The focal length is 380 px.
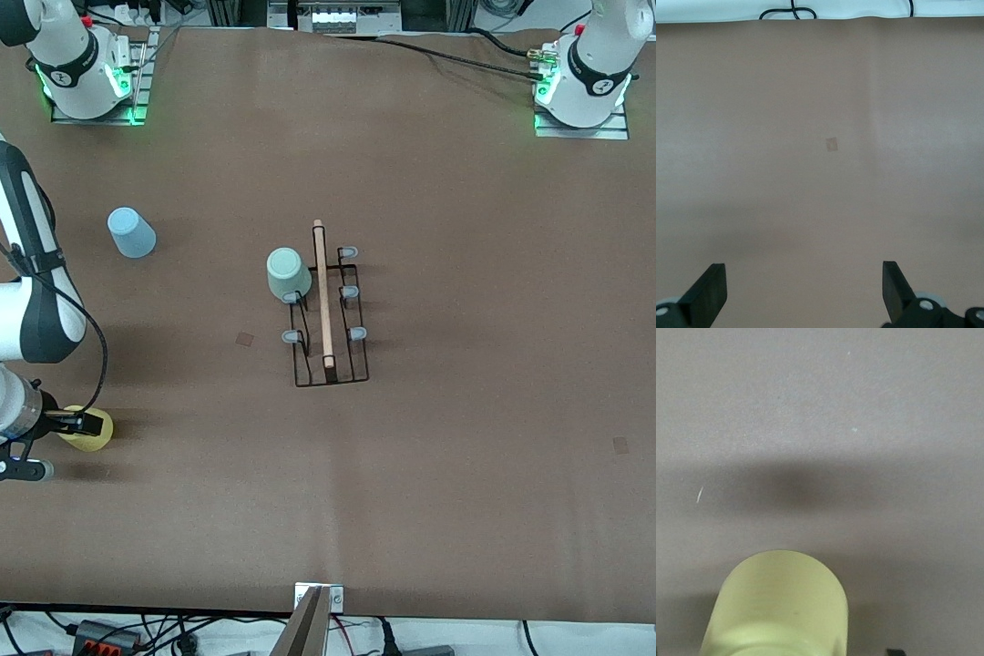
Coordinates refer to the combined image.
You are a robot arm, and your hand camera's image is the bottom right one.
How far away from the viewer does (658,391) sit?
20.7 centimetres

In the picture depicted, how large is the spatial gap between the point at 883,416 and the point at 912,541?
2.79 inches

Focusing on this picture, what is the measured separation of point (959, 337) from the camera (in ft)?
0.692

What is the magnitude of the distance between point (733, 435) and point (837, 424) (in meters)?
0.057

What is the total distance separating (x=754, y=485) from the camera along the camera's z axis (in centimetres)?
21.2

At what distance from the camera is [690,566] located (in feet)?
0.702

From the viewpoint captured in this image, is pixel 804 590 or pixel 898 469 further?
pixel 898 469

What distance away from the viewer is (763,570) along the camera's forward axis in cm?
18.1

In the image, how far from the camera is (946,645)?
0.222 m

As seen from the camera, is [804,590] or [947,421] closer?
[804,590]

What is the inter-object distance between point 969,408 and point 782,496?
11.2cm

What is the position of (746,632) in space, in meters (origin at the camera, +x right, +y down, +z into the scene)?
(-0.027, 0.051, 0.134)

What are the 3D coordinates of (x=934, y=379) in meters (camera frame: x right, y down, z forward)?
(0.061, -0.059, 0.212)

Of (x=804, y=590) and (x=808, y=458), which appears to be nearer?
(x=804, y=590)

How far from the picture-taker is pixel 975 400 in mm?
213

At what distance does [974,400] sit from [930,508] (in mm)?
62

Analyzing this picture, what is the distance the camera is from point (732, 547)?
0.702 ft
